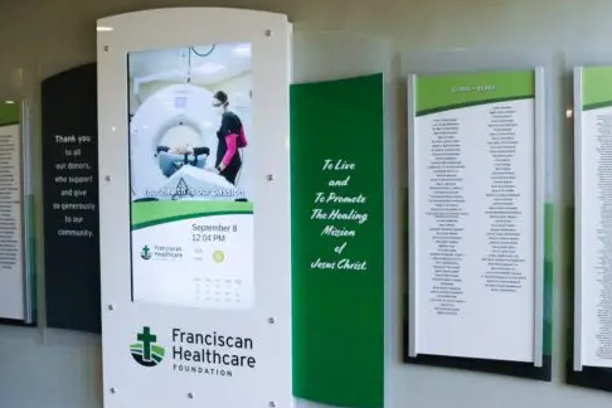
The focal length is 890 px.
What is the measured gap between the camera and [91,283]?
4.35 meters

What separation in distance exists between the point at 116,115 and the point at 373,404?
5.77ft

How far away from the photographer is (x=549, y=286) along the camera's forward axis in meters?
3.41

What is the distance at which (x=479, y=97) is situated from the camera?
11.3 feet

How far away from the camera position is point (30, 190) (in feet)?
14.9

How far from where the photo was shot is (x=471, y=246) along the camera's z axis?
350 centimetres

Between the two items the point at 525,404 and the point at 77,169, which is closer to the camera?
the point at 525,404

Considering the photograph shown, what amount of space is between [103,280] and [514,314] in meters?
1.92

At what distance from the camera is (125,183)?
414cm

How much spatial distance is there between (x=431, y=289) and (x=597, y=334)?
0.63m

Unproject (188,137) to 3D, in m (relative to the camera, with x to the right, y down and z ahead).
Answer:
(-0.53, -0.30, 3.99)

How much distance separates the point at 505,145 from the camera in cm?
343

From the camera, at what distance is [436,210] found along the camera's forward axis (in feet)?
11.7

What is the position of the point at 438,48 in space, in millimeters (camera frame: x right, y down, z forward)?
(523, -614, 3582)

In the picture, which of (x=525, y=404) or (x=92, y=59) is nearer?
(x=525, y=404)

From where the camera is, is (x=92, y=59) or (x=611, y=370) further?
(x=92, y=59)

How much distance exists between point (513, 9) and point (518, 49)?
6.1 inches

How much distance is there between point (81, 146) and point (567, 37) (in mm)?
2312

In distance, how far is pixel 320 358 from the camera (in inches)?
151

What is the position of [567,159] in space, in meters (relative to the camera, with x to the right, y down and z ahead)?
(0.97, -0.17, 3.38)

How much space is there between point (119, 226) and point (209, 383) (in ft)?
2.79
